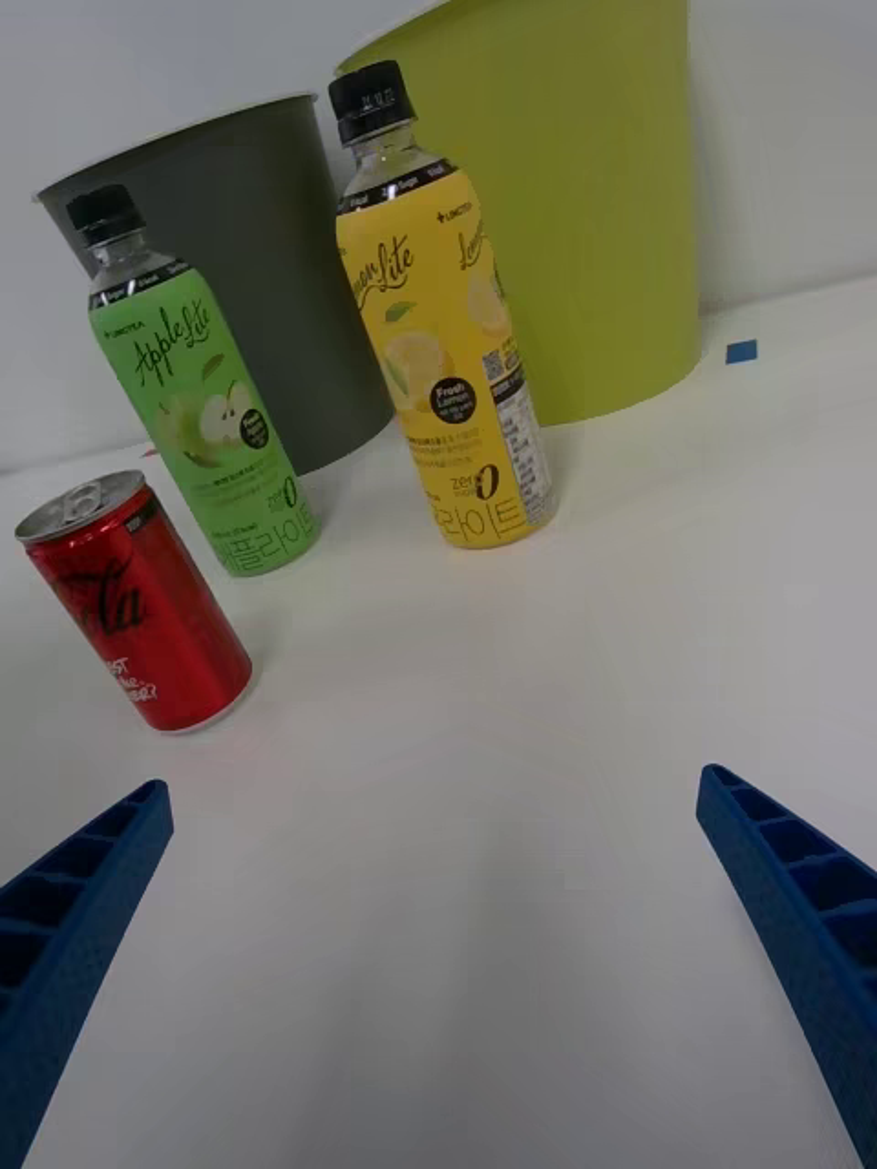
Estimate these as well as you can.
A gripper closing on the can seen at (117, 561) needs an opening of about 0.050 m.
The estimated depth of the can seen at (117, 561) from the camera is 0.269 m.
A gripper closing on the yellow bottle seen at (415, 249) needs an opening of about 0.061 m.
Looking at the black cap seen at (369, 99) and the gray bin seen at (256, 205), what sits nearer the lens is the black cap.
